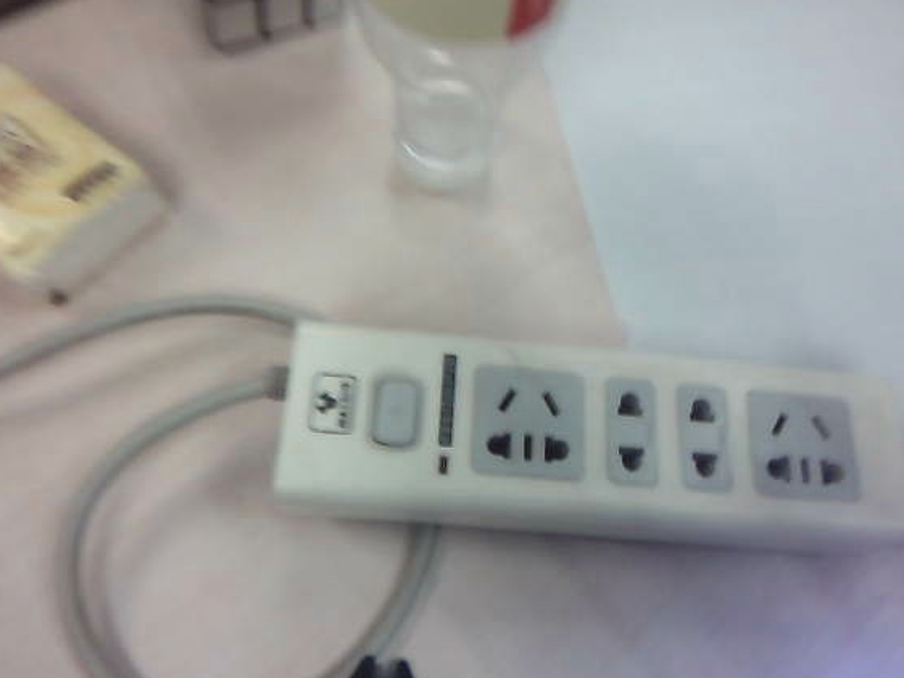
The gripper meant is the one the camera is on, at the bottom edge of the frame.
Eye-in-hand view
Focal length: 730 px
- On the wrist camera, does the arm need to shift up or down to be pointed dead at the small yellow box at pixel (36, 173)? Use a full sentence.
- Head up to aim at the small yellow box at pixel (36, 173).
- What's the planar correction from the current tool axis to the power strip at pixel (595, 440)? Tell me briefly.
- Go 2.0 inches right and 1.8 inches down.
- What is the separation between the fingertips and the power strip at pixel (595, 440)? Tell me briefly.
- The power strip at pixel (595, 440) is 5.4 inches away.
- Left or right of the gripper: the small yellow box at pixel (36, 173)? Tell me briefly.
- Looks like left.
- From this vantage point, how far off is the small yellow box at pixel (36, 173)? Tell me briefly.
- I'd say 9.6 inches.
